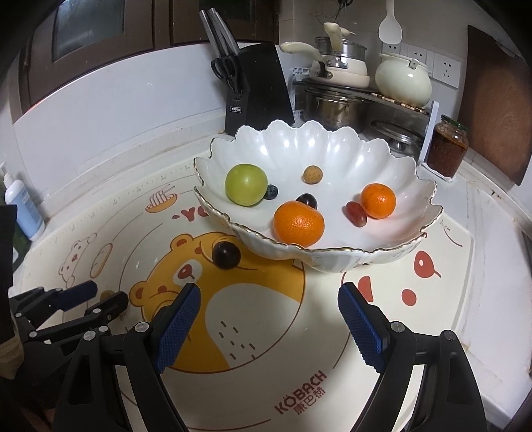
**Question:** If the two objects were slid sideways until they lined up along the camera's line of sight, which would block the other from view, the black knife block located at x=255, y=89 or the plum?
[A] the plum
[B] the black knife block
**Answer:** A

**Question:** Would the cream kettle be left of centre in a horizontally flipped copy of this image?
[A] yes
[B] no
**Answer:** A

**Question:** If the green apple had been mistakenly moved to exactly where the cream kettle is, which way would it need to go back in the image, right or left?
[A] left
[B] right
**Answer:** A

